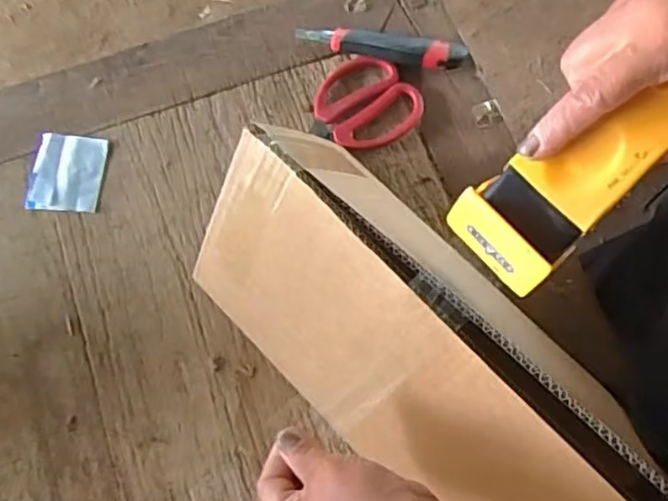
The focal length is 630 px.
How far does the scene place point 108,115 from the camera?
25.02 inches

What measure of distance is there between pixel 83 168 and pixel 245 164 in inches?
9.33

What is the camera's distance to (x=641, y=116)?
329 mm

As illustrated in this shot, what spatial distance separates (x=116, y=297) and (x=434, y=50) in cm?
39.2

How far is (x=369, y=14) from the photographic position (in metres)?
0.677

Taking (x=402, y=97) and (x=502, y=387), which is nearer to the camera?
(x=502, y=387)

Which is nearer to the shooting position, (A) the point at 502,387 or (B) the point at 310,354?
(A) the point at 502,387

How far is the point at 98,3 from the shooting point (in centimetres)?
141.2

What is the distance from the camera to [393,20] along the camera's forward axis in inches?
26.74

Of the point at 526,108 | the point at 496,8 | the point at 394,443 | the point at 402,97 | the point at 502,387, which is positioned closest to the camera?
the point at 502,387

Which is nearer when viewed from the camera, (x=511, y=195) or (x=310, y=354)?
(x=511, y=195)

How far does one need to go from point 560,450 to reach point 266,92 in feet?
1.418

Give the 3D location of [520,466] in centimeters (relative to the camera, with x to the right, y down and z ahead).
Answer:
(12.1, 14.0, 40.9)

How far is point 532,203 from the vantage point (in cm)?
35.5

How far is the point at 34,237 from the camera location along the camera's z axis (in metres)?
0.598

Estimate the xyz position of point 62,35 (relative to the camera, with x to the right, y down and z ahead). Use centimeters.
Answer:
(-59.0, -46.7, 137.1)

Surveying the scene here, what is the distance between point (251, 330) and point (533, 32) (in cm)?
115.7

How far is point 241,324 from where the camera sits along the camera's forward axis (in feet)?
1.832

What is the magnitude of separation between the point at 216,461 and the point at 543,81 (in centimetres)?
114.0

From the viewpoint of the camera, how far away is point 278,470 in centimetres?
41.3

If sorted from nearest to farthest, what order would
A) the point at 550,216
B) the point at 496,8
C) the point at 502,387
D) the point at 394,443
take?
the point at 550,216 → the point at 502,387 → the point at 394,443 → the point at 496,8

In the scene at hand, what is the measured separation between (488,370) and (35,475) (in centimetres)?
39.4

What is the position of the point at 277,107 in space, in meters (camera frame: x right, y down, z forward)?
(-0.057, -0.144, 0.631)
